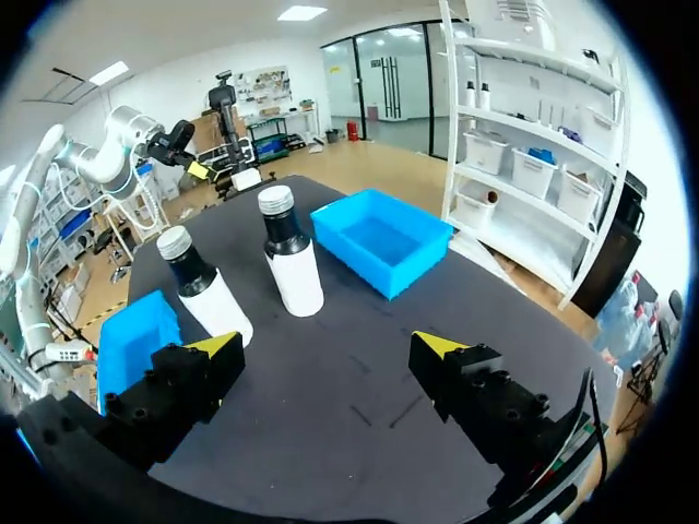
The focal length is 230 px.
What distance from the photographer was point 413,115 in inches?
120.02

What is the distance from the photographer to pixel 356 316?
34.9 centimetres

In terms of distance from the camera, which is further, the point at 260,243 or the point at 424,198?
the point at 424,198

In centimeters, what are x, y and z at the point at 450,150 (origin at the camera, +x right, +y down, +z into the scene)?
(74.9, -70.0, 128.2)

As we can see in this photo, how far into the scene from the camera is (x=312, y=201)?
65.3 cm

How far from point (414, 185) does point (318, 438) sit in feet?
8.576

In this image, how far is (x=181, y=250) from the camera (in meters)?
0.202

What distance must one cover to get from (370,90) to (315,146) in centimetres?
151.7

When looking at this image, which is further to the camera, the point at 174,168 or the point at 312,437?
the point at 174,168

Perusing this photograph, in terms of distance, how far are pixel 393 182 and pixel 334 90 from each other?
3.102 metres

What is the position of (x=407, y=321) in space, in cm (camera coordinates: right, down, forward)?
(10.7, 9.9, 32.9)

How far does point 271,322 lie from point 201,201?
3097mm

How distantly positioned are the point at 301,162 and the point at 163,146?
10.678 ft

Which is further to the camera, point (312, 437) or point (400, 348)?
point (400, 348)

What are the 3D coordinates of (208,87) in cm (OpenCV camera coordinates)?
(-223.8, -291.8, 273.5)

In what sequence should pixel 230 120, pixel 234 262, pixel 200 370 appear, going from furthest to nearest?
pixel 230 120 → pixel 234 262 → pixel 200 370

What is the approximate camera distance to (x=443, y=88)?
234.7 cm

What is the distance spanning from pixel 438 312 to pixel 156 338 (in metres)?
0.502

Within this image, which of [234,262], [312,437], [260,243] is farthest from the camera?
[260,243]

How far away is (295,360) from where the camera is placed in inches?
11.67

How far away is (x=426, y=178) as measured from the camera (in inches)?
100.82

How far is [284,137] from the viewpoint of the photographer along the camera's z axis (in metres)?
3.737

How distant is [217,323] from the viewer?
26.3 centimetres
